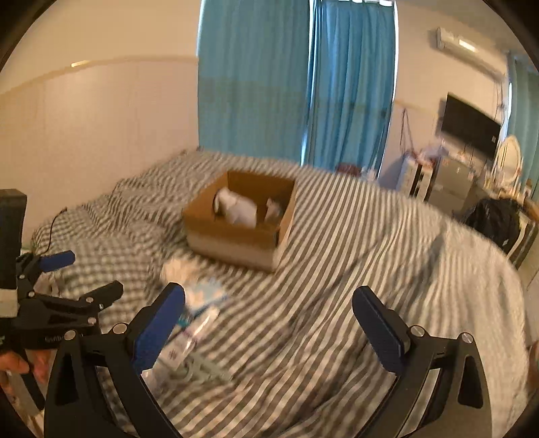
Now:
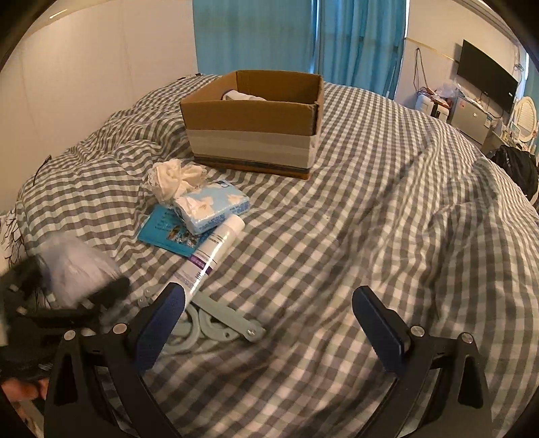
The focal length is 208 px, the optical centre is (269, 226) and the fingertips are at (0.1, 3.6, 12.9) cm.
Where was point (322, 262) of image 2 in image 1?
[274, 338]
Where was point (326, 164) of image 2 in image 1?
[290, 263]
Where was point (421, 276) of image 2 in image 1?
[347, 351]
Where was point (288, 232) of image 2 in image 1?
[253, 318]
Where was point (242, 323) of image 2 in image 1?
[219, 371]
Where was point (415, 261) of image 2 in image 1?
[341, 341]
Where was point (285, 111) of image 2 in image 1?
[255, 234]
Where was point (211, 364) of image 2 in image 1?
[198, 393]
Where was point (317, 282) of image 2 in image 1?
[266, 352]
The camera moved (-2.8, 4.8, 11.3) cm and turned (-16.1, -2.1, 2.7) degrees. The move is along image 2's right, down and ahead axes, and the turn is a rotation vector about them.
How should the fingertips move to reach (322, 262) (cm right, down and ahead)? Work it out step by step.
Same point in image 1: (274, 338)
Lens distortion: noticeable, but triangulation still works here
Without the rotation = (274, 338) rotated by (16.1, 2.1, -2.7) degrees = (284, 271)
Shift in x = 284 - 322 = -38 px
Pixels from centre = 284 - 269 = 15 px
Depth = (focal length * move right - pixels from centre * move ahead) / shift = (208 * (-2.8) - 15 * 11.3) / (-38) = (-582.4 - 169.5) / (-38) = -751.9 / (-38) = 19.8 cm
Right of the camera ≈ 5.3 cm
Down from the camera ≈ 3.6 cm
From the fingertips = (right, down, depth) - fingertips = (5.3, 3.6, 19.8) - (0.1, 3.6, 12.9) = (5.2, 0.0, 6.9) cm
Between the fingers? no
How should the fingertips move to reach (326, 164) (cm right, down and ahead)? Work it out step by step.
Same point in image 1: (290, 263)
Lens distortion: too large to triangulate
Depth ≈ 30.0 cm
Right of the camera ≈ 8.7 cm
Down from the camera ≈ -9.4 cm
From the fingertips = (right, down, depth) - fingertips = (8.7, -9.4, 30.0) - (0.1, 3.6, 12.9) = (8.6, -13.0, 17.1) cm
Between the fingers? no
